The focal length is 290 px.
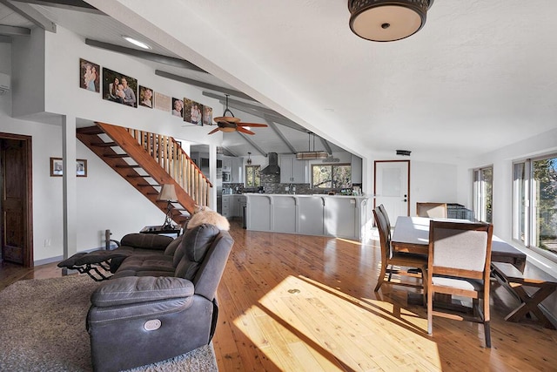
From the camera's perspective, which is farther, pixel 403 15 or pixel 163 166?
pixel 163 166

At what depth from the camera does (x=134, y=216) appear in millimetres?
6035

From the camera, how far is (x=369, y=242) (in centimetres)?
615

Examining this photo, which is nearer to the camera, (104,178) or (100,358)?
(100,358)

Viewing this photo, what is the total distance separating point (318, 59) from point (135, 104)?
14.7ft

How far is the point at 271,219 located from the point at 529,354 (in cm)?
566

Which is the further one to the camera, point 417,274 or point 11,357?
point 417,274

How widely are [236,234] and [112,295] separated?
521cm

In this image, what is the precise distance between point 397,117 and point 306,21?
2.20 meters

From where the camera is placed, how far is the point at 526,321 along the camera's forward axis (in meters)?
2.71

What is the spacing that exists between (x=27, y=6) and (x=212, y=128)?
422 centimetres

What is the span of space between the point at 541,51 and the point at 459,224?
132 centimetres

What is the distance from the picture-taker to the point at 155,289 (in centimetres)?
204

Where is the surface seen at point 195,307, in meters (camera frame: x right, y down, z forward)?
(-0.63, 0.91, 2.17)

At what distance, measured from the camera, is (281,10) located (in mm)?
1454

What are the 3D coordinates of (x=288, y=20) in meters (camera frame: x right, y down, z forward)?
(0.05, -0.88, 1.54)

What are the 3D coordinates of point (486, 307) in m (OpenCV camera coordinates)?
(1.70, 0.99, 2.36)

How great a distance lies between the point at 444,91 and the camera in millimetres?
2314

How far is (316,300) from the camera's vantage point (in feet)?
10.5

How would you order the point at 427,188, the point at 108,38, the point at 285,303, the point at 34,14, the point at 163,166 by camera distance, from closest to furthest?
the point at 285,303, the point at 34,14, the point at 108,38, the point at 163,166, the point at 427,188

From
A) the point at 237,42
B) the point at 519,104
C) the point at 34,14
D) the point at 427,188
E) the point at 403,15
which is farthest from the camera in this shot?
the point at 427,188

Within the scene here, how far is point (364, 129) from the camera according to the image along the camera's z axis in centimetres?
439

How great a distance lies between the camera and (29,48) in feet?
13.7
